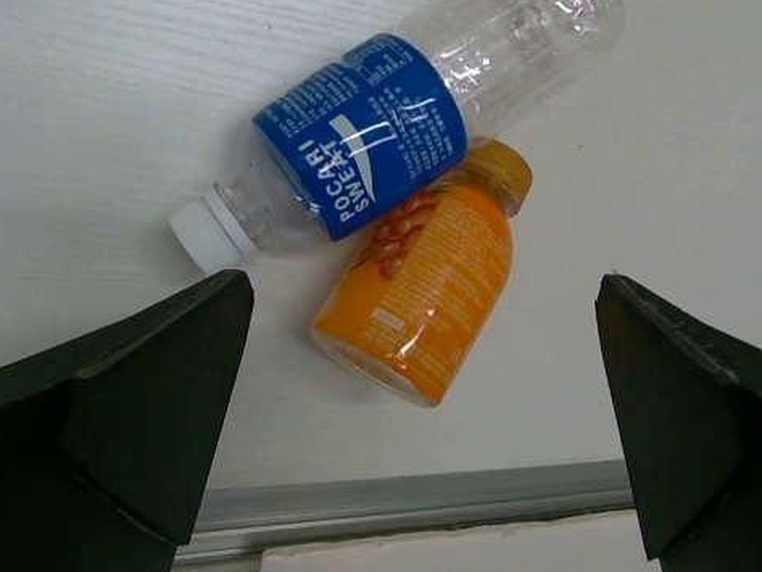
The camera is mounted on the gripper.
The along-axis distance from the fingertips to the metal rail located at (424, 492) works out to 1.7 cm.
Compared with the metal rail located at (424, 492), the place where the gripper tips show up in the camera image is higher.
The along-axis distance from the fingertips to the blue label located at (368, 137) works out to 8.7 cm.
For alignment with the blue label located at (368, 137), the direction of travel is left.
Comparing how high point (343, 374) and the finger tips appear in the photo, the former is lower.
